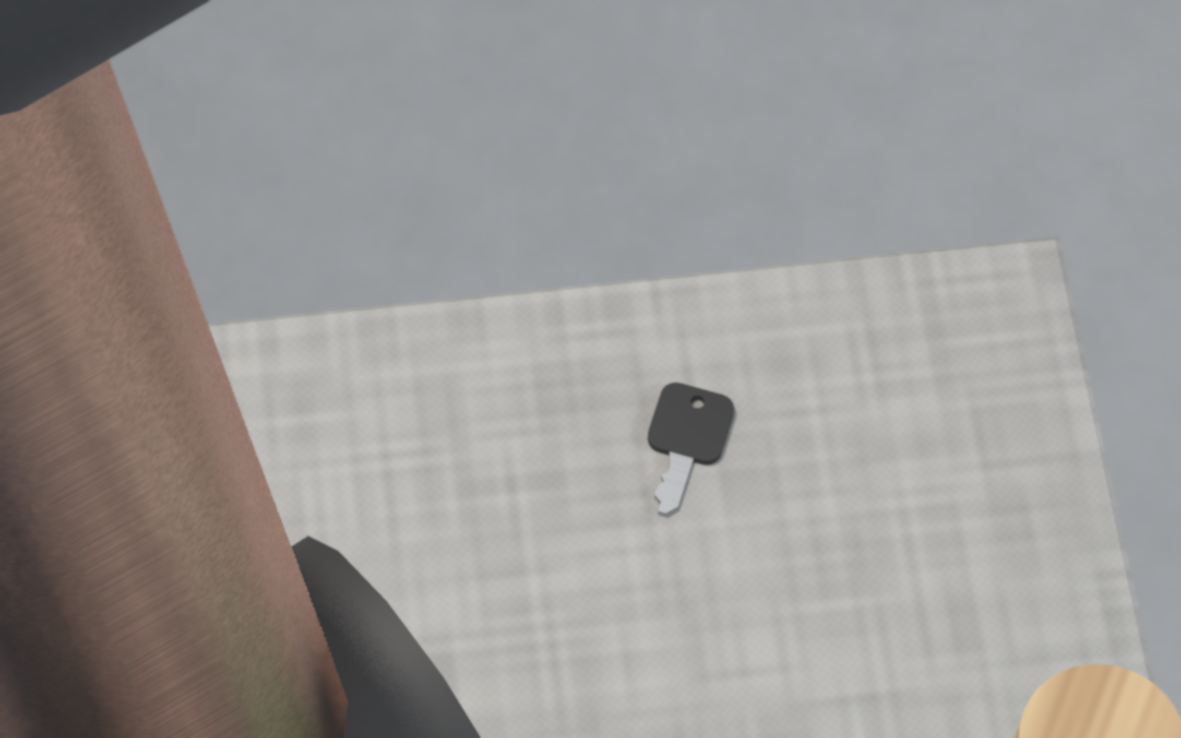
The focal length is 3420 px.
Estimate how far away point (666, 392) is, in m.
0.978
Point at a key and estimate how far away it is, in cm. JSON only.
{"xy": [686, 435], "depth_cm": 97.2}
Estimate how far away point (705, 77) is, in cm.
203.1
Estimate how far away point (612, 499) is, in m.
0.966
